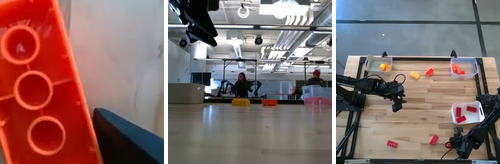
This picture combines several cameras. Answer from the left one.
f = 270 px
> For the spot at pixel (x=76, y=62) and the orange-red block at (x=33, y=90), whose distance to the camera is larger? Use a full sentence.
Out of the spot at pixel (x=76, y=62) and the orange-red block at (x=33, y=90), the one further from the camera is the spot at pixel (x=76, y=62).
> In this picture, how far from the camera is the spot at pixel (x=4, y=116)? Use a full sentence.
Relative to the camera, the spot at pixel (x=4, y=116) sits at a depth of 8.4 centimeters.
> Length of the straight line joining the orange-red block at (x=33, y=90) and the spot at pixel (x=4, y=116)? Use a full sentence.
The distance of the orange-red block at (x=33, y=90) from the spot at pixel (x=4, y=116) is about 1.3 centimeters.
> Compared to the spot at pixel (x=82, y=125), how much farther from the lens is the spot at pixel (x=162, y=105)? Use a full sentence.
Along the optical axis, the spot at pixel (x=162, y=105) is offset behind the spot at pixel (x=82, y=125) by 2.5 centimeters.
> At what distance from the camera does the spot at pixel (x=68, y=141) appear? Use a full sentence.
In this image, the depth of the spot at pixel (x=68, y=141) is roughly 8.8 centimeters.
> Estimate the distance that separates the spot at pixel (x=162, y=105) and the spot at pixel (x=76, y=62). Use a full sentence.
The real-world distance between the spot at pixel (x=162, y=105) and the spot at pixel (x=76, y=62) is approximately 3.6 centimeters.
